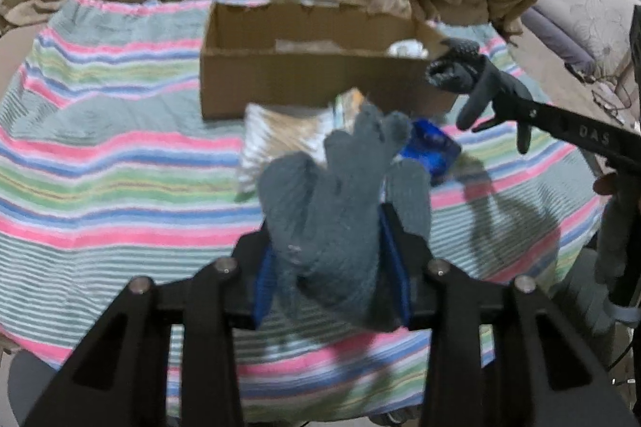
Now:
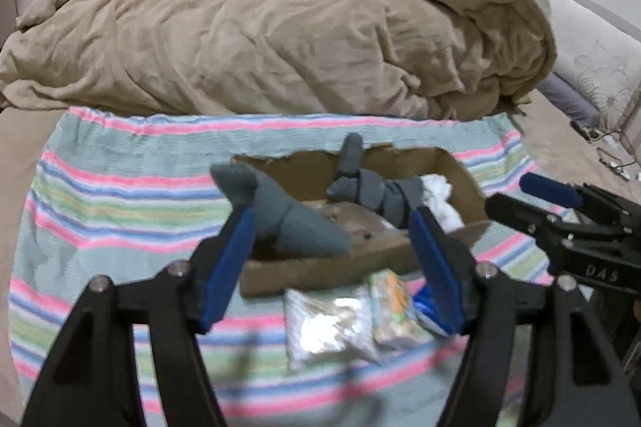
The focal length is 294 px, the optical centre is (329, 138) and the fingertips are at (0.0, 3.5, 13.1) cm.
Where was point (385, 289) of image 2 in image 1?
[349, 104]
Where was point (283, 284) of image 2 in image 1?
[244, 100]
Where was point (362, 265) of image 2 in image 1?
[328, 83]
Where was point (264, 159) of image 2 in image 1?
[242, 7]
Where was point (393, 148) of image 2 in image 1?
[367, 10]
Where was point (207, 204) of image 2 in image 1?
[185, 62]
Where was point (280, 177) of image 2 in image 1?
[256, 27]
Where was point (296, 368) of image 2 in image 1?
[247, 191]
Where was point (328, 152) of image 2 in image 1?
[302, 4]
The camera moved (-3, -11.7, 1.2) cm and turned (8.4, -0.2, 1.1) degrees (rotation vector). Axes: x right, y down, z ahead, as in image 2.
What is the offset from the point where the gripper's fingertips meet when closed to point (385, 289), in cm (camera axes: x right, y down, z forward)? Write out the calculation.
In image 1: (349, 104)
Lens distortion: too large to triangulate
Depth by eye ≈ 21.4 cm
Right of the camera ≈ 4.6 cm
Down from the camera ≈ 12.3 cm
Offset = (right, down, depth) - fingertips = (4.6, 12.3, 21.4) - (0.0, 3.5, 13.1) = (4.6, 8.8, 8.3) cm
Between the fingers? no
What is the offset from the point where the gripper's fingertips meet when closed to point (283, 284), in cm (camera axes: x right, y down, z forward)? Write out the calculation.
In image 1: (244, 100)
Lens distortion: too large to triangulate
Depth by eye ≈ 22.1 cm
Right of the camera ≈ -3.8 cm
Down from the camera ≈ 12.2 cm
Offset = (right, down, depth) - fingertips = (-3.8, 12.2, 22.1) - (0.0, 3.5, 13.1) = (-3.8, 8.7, 9.0) cm
Between the fingers? no
